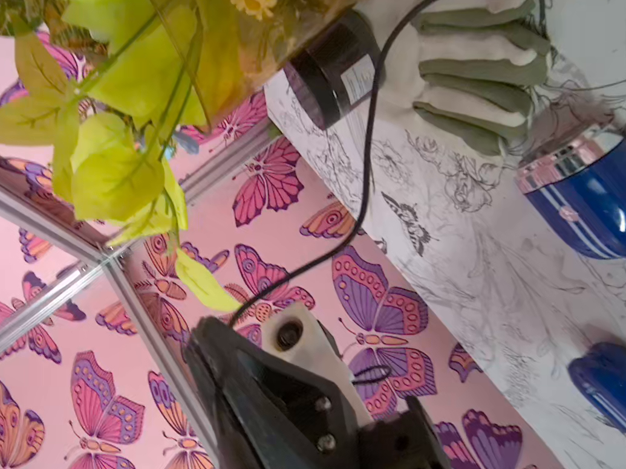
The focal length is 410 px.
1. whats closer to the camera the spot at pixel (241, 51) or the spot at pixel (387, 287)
spot at pixel (241, 51)
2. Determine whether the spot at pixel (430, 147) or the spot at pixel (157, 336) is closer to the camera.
spot at pixel (430, 147)
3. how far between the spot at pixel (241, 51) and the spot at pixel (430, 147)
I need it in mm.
216
